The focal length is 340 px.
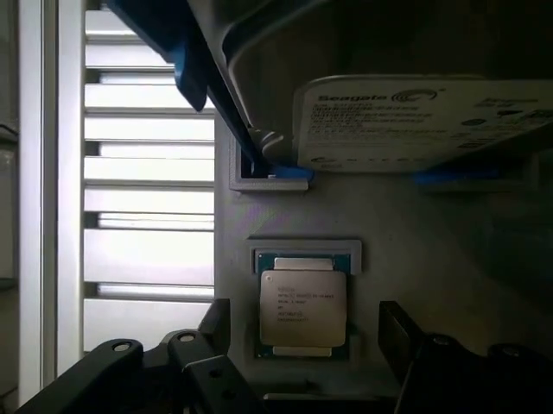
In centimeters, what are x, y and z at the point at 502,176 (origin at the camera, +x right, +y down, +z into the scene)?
(9.7, -1.5, 14.5)

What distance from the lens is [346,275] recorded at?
17.2 centimetres

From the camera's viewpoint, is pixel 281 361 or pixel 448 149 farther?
pixel 281 361

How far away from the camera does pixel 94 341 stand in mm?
191

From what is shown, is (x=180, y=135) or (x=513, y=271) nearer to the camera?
(x=513, y=271)

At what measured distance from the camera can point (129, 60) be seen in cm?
18.7

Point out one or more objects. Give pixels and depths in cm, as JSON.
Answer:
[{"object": "cpu", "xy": [302, 309], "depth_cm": 16.6}]

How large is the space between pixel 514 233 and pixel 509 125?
9.9 cm

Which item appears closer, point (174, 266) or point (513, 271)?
point (513, 271)

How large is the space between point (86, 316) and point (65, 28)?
162 millimetres

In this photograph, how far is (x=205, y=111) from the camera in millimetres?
184

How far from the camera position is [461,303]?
0.573 feet

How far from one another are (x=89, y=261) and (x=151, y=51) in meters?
0.12

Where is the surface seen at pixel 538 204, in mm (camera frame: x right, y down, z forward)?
(134, -3, 172)

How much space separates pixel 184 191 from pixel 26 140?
0.310 feet

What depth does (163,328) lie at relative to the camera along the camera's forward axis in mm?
189

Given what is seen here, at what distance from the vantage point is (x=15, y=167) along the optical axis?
19.6 cm

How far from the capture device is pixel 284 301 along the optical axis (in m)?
0.17
